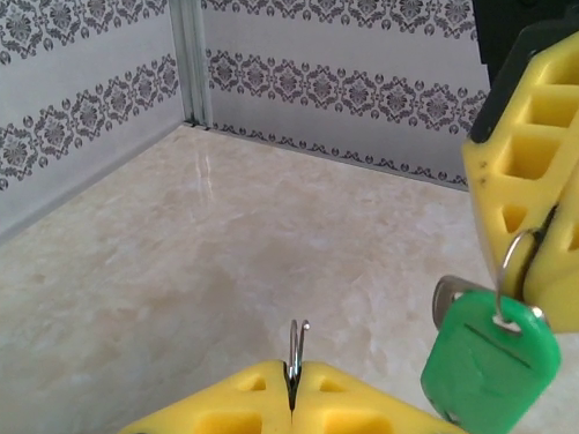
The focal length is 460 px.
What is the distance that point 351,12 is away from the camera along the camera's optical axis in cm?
63.7

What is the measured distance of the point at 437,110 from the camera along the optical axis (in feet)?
2.152

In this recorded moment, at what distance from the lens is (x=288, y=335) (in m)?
0.413

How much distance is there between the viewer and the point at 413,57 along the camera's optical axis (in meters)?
0.633

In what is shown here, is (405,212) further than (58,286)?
Yes

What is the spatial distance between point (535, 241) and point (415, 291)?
387 mm

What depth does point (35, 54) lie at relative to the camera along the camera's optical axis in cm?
53.9

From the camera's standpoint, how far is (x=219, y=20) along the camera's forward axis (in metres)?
0.733

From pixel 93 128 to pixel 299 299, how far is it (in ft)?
1.339

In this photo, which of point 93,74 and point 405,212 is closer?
point 405,212

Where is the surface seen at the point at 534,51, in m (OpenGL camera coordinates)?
(0.058, 0.039, -0.107)

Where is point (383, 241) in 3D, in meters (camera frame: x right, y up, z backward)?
(0.107, -0.029, -0.522)

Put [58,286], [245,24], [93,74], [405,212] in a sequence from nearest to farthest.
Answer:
[58,286], [405,212], [93,74], [245,24]

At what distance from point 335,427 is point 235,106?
2.556ft

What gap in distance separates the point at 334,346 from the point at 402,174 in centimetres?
37.9

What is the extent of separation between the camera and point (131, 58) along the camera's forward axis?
0.679 m

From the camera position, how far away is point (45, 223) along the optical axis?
1.791 ft

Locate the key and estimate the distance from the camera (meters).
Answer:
(491, 363), 0.091 meters
